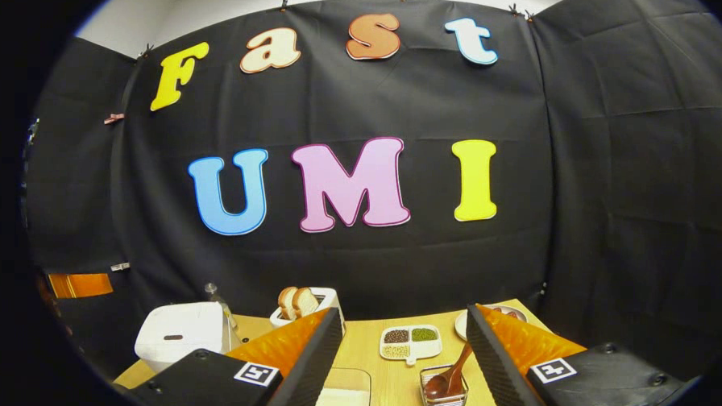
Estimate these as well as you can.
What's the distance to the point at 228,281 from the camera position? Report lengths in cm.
Around 85.8 cm
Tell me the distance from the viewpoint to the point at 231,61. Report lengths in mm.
Around 770 mm
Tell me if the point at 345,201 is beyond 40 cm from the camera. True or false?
True
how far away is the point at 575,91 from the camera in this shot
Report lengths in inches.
Around 26.7 in
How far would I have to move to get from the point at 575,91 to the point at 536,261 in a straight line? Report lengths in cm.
Around 82.9 cm
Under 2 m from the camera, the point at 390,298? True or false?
True
